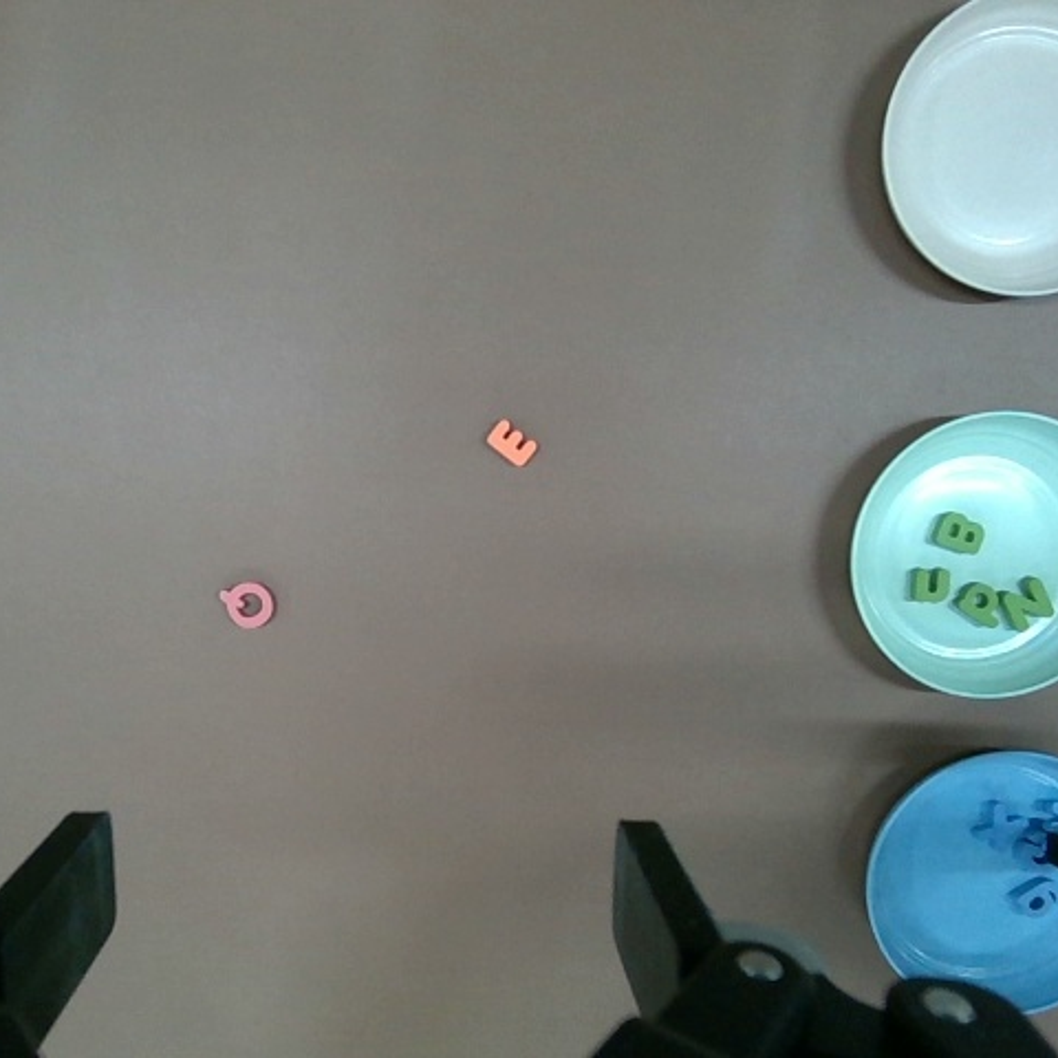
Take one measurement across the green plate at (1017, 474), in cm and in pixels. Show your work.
Physical size ≈ 19.6 cm
Opposite edges: (984, 415), (984, 697)
Size in the image = 697 − 415 = 282 px
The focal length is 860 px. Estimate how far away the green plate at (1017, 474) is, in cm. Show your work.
Distance from the camera = focal length × physical size ÷ size in the image = 860 × 19.6 ÷ 282 = 59.8 cm
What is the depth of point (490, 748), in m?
0.620
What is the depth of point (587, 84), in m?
0.577
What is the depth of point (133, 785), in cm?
62.5
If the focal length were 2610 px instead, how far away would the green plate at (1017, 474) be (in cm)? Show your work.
Distance from the camera = focal length × physical size ÷ size in the image = 2610 × 19.6 ÷ 282 = 181.4 cm
